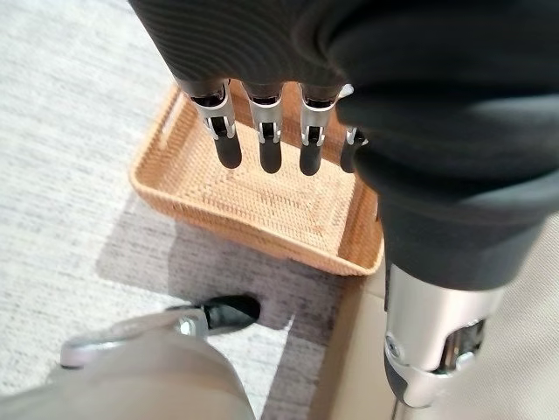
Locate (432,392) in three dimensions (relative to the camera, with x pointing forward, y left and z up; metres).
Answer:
(0.097, -0.052, -0.059)

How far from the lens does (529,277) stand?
0.970ft

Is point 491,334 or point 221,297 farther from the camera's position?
point 221,297

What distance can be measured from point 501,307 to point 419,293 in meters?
0.324

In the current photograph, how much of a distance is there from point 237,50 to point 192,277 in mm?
522

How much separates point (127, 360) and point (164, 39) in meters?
0.311

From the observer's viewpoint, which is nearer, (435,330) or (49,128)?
(435,330)

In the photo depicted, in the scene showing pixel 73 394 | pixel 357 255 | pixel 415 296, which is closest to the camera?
pixel 415 296

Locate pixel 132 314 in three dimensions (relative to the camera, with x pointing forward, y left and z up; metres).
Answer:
(0.504, 0.281, -0.163)

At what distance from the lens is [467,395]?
0.302 m

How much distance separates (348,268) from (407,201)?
1.183 feet

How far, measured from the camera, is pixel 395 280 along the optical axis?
82 millimetres

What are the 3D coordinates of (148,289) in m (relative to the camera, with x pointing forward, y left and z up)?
(0.519, 0.258, -0.120)

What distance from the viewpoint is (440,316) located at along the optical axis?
76 mm

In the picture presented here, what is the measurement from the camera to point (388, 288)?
0.290 feet

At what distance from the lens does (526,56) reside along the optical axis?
4.2 centimetres

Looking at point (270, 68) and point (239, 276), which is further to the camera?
point (239, 276)

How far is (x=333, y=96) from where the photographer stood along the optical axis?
13.5 cm

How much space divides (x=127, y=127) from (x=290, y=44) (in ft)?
2.018

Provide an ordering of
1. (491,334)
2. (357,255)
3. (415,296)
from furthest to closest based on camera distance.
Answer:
1. (357,255)
2. (491,334)
3. (415,296)

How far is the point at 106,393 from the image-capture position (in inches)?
8.82

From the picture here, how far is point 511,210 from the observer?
2.10 inches
